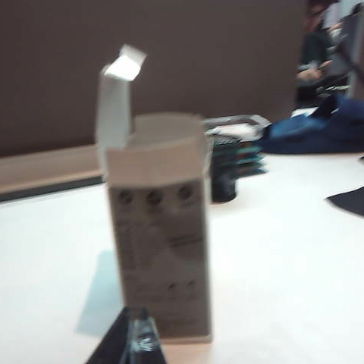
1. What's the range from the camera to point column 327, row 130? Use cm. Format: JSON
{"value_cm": 77.6}
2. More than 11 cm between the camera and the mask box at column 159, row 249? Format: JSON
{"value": true}
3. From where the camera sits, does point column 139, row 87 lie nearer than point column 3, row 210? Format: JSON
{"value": false}
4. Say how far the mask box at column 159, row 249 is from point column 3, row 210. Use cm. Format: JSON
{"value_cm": 42.6}
